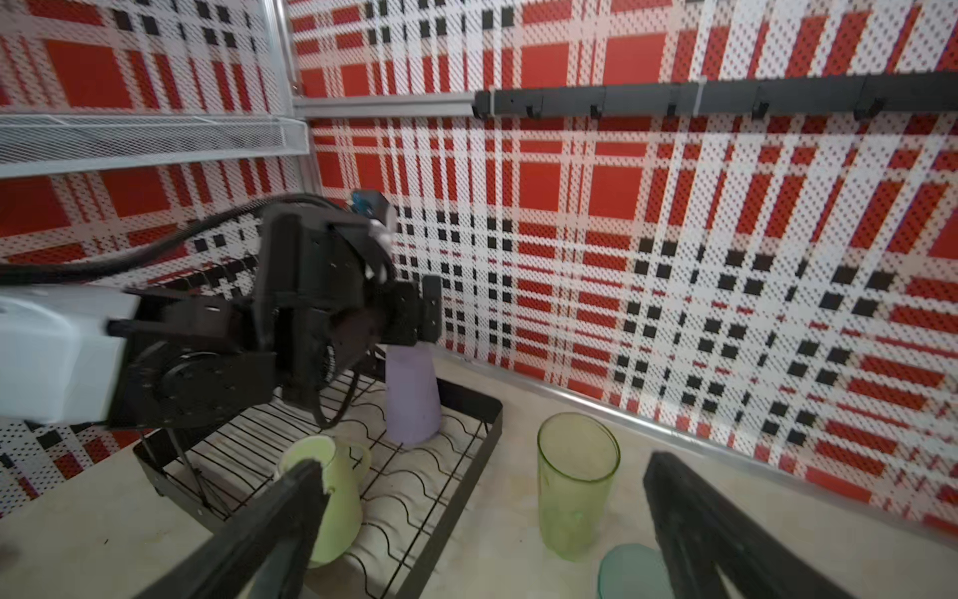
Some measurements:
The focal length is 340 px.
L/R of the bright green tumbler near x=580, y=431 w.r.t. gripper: right
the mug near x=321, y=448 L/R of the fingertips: left
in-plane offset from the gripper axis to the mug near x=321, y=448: left 175 millimetres, then down 210 millimetres
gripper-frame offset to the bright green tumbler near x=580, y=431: right 110 millimetres, then down 213 millimetres, then forward 216 millimetres
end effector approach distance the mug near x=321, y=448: 189 millimetres
